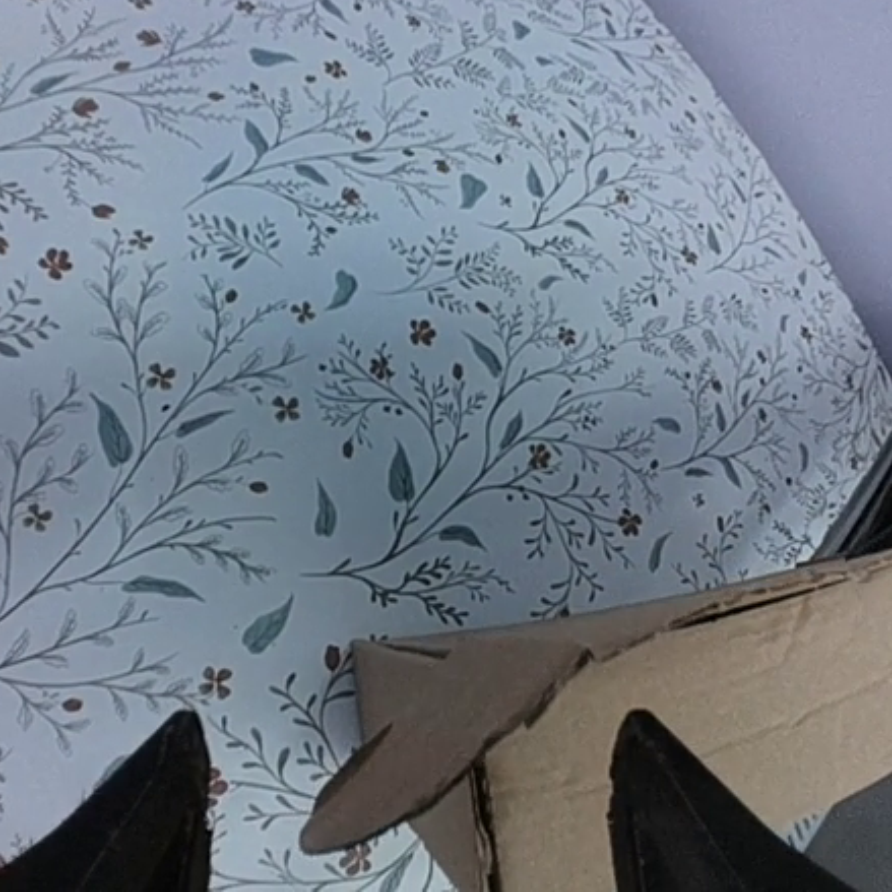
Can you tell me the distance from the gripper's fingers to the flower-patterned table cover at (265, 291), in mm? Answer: The gap is 288 mm.
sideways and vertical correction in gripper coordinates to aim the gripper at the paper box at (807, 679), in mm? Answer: Move 100 mm right and 40 mm down.
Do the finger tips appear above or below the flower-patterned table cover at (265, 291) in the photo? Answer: In the photo, the finger tips are below the flower-patterned table cover at (265, 291).
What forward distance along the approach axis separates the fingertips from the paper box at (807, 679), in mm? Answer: Close to 40 mm.
